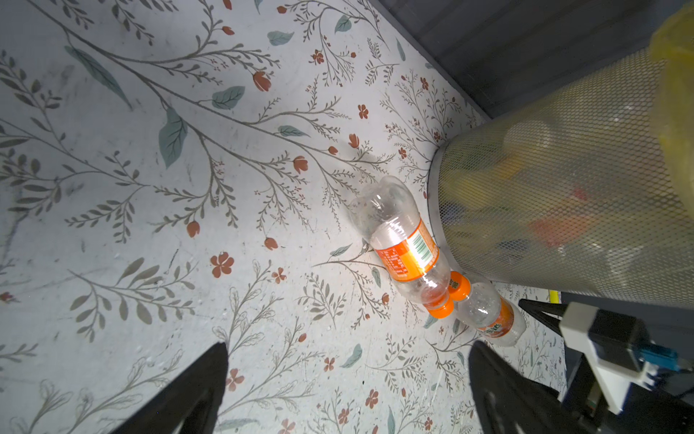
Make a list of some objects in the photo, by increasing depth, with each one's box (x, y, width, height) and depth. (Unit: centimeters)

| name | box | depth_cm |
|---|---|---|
| mesh trash bin | [428, 50, 266, 258] | 21.8 |
| clear plastic bottle | [348, 176, 178, 170] | 22.6 |

